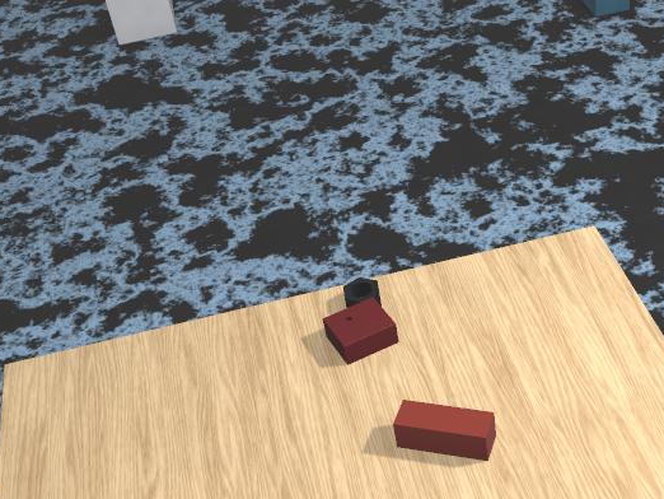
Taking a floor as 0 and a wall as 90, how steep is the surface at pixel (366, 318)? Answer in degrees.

0°

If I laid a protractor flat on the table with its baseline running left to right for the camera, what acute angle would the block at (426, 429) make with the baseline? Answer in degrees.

20°

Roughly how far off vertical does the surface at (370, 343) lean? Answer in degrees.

1°

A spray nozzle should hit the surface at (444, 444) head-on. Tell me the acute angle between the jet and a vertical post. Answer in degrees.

90°

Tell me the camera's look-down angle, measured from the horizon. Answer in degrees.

37°

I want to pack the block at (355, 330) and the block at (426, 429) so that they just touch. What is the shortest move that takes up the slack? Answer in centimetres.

10.7 cm

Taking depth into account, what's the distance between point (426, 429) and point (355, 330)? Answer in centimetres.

16.9 cm

